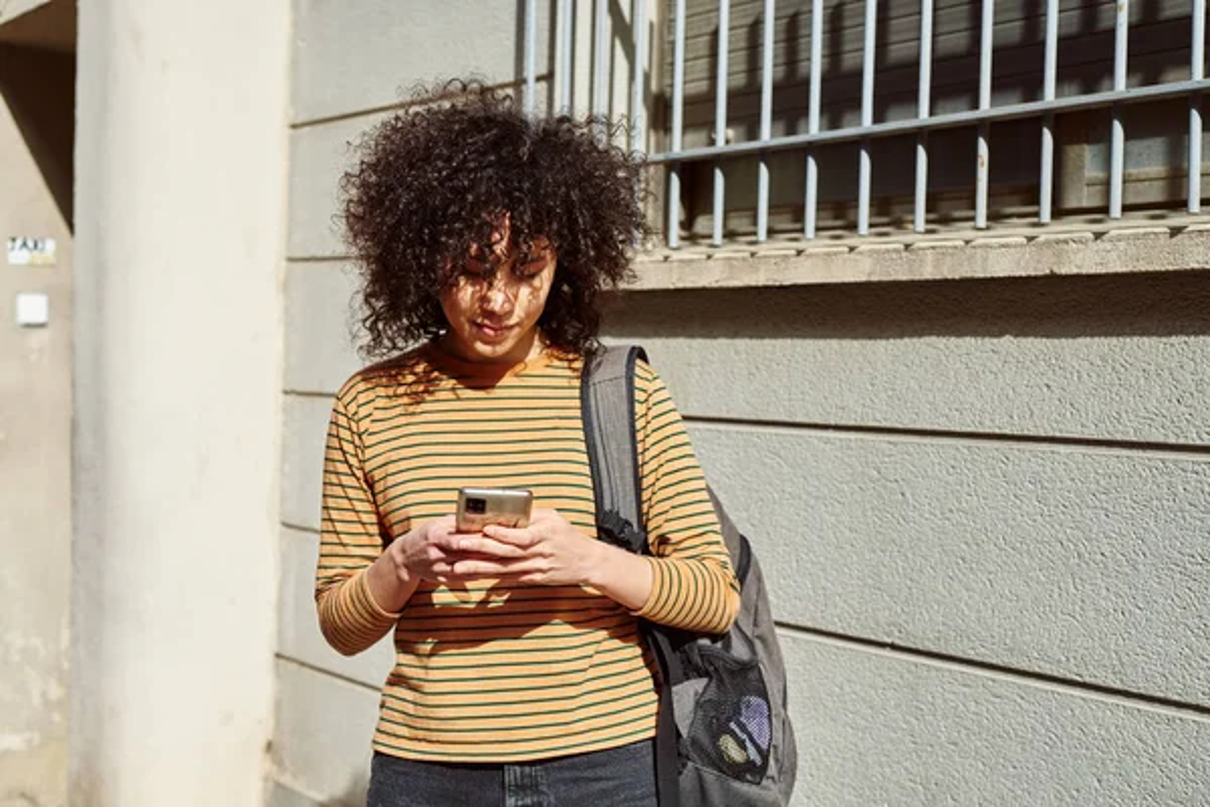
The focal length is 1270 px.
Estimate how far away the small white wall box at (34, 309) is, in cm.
592.2
